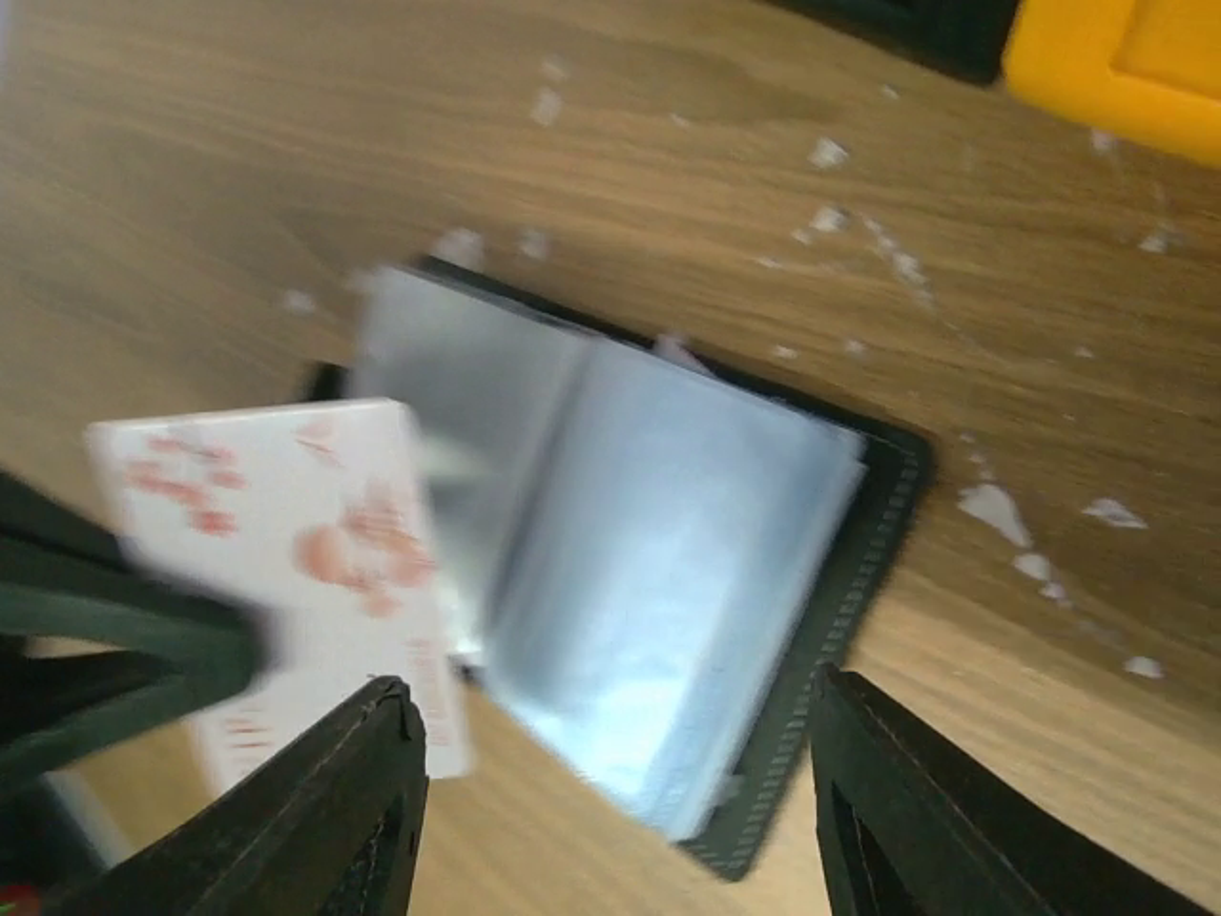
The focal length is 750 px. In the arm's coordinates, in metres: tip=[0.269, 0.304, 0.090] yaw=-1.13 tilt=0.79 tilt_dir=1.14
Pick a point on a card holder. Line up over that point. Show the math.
Card holder: at (897, 458)
Spot straight below the gripper: (793, 655)
Offset right in the image ≈ 0.021 m
Offset up in the image ≈ 0.039 m
Image right, in the arm's axes = (cos(yaw), sin(yaw)) = (cos(-1.13), sin(-1.13)) = (0.427, -0.904)
Image up, in the arm's axes = (-sin(yaw), cos(yaw)) = (0.904, 0.427)
Move = offset right * image right + offset up * image up = 0.021 * (0.427, -0.904) + 0.039 * (0.904, 0.427) = (0.044, -0.002) m
Goal = tip + move = (0.269, 0.304) + (0.044, -0.002) = (0.313, 0.302) m
Length of the move = sqrt(0.044^2 + (-0.002)^2) = 0.044 m
Lined up to begin with (within 0.02 m)? 0.044 >= 0.02, so no
